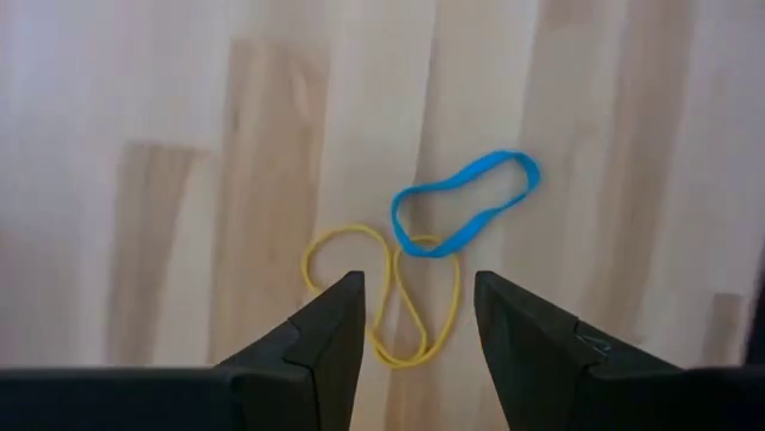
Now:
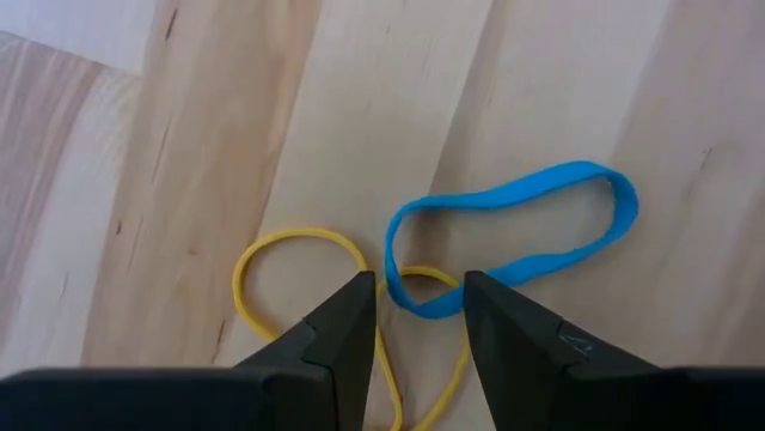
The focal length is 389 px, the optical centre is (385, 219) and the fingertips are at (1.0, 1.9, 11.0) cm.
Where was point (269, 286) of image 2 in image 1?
[325, 268]
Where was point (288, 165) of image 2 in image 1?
[324, 191]
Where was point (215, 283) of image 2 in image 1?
[291, 273]
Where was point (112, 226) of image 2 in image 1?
[216, 252]
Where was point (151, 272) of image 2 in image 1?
[246, 277]
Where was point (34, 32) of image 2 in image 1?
[150, 140]
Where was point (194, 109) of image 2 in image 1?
[258, 170]
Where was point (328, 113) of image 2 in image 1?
[343, 153]
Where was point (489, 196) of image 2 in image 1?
[450, 180]
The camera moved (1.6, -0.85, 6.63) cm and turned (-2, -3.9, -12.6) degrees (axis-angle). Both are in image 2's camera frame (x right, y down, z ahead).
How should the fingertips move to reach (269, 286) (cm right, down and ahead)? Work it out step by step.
Same point in image 1: (325, 268)
Lens distortion: small
Corrected for the turn = (325, 268) rotated by (2, 3.9, 12.6) degrees = (344, 243)
Parallax in x = 344 - 269 = 75 px
Pixels from centre = 344 - 385 = -41 px
Depth = (focal length * move right - pixels from centre * move ahead) / parallax = (389 * 1.6 - (-41) * 6.63) / 75 = (622.4 - (-271.83)) / 75 = 894.23 / 75 = 11.9 cm
Right of the camera = (x - centre x) * depth / focal length = (269 - 385) * 11.9 / 389 = -3.5 cm
Down from the camera = (y - centre y) * depth / focal length = (286 - 219) * 11.9 / 389 = 2.0 cm
From the fingertips = (right, down, depth) - fingertips = (-3.5, 2.0, 11.9) - (1.0, 1.9, 11.0) = (-4.5, 0.1, 0.9) cm
Between the fingers? maybe
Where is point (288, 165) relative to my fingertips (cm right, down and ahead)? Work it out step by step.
Same point in image 1: (324, 191)
Lens distortion: small
Corrected for the turn = (324, 191) rotated by (2, 3.9, 12.6) degrees = (360, 168)
Parallax in x = 360 - 288 = 72 px
Pixels from centre = 360 - 385 = -25 px
Depth = (focal length * move right - pixels from centre * move ahead) / parallax = (389 * 1.6 - (-25) * 6.63) / 72 = (622.4 - (-165.75)) / 72 = 788.15 / 72 = 10.9 cm
Right of the camera = (x - centre x) * depth / focal length = (288 - 385) * 10.9 / 389 = -2.7 cm
Down from the camera = (y - centre y) * depth / focal length = (165 - 219) * 10.9 / 389 = -1.5 cm
From the fingertips = (right, down, depth) - fingertips = (-2.7, -1.5, 10.9) - (1.0, 1.9, 11.0) = (-3.7, -3.4, -0.1) cm
Between the fingers? no
